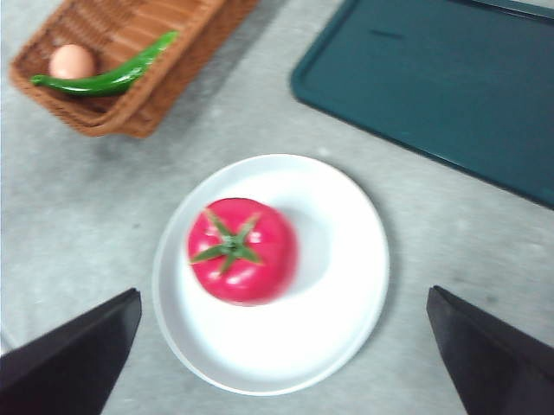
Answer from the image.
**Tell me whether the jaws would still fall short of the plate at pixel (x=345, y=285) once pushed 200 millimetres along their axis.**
no

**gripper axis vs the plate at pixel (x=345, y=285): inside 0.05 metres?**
no

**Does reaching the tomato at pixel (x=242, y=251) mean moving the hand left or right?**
left

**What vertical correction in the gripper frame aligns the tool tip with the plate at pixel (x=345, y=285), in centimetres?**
8.7 down

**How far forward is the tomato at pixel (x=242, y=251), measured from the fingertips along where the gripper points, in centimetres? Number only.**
12.2

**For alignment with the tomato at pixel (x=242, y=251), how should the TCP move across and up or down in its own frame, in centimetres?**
2.7 left / 4.7 down

